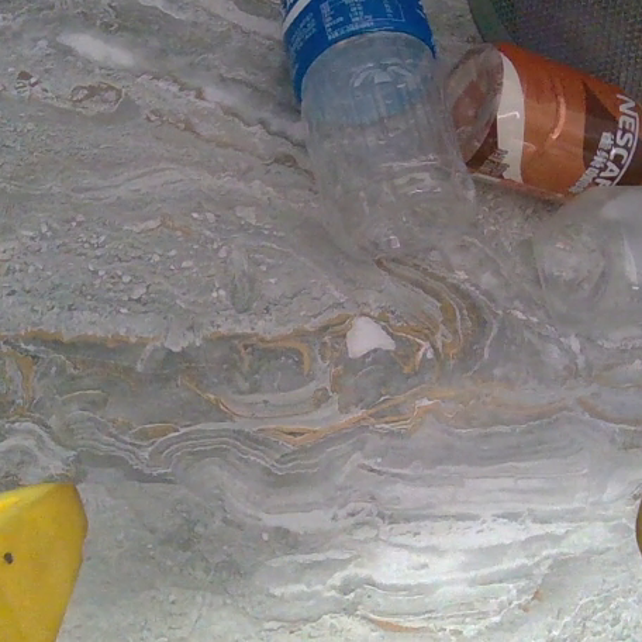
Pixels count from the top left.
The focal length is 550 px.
Prompt: Would sliding the blue-labelled bottle near [365, 93] a little rightward in the image bring it nearer to the brown bottle near [569, 130]?
Response: yes

Prompt: Which side of the brown bottle near [569, 130] would I tap, right or left as seen in the image, to move it farther from the blue-labelled bottle near [365, 93]?
Response: left

